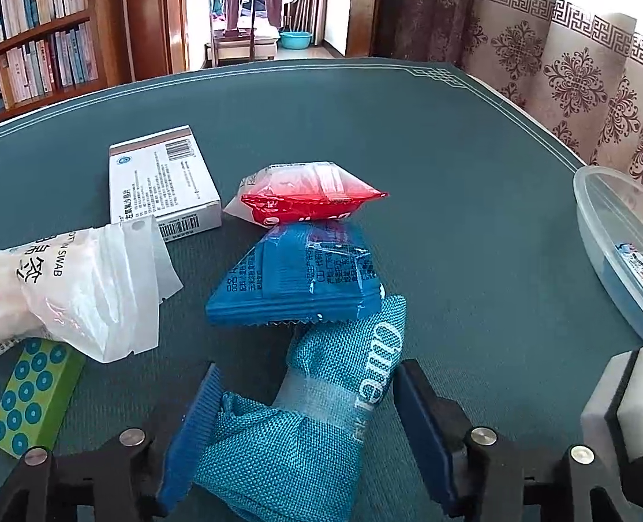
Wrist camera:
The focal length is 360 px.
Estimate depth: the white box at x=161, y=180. 19.3 centimeters.
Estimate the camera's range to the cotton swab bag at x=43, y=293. 10.4 centimeters.
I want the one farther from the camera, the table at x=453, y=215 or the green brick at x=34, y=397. The table.
